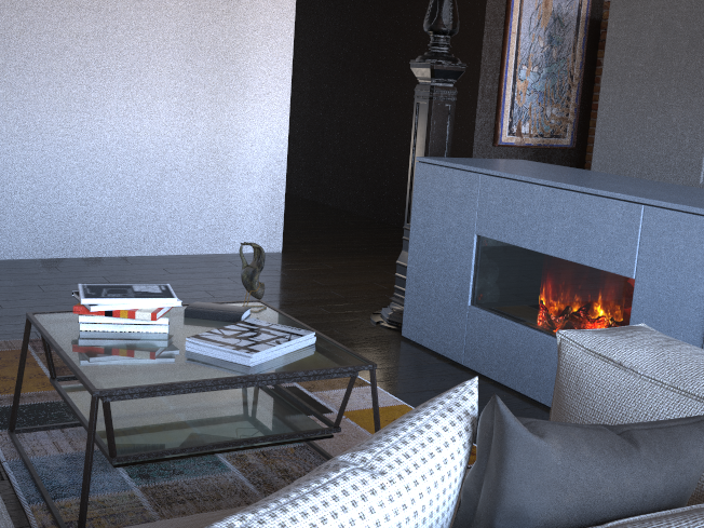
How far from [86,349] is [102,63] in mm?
3480

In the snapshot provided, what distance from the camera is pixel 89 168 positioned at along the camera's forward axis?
18.7ft

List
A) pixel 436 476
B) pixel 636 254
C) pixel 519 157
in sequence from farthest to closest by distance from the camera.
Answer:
pixel 519 157 > pixel 636 254 > pixel 436 476

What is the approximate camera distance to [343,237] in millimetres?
7235

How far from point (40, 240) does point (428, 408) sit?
15.8 ft

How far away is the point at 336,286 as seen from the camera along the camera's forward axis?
545cm

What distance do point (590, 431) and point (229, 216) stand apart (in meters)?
5.10

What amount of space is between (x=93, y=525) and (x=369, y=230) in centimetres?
538

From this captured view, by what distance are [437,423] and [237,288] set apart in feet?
13.4

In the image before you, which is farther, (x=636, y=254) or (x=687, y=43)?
(x=687, y=43)

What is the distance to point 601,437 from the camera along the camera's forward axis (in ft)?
4.06

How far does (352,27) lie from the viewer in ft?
27.9

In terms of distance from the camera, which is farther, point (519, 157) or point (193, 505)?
point (519, 157)

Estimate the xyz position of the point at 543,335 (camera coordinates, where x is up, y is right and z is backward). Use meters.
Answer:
(-0.27, 0.71, -3.56)

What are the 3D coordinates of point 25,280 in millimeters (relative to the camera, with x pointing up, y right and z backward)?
(-86, -1727, -5072)

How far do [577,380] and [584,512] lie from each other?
80 centimetres

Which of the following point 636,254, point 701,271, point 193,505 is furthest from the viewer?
point 636,254

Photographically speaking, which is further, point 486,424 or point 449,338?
point 449,338

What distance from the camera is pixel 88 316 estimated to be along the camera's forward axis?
106 inches

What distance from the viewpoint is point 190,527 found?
64.3 inches

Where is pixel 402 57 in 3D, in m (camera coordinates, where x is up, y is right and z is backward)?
(1.69, 0.41, -7.83)

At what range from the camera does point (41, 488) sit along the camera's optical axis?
2.53 metres

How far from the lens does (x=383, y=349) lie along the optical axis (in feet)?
13.9
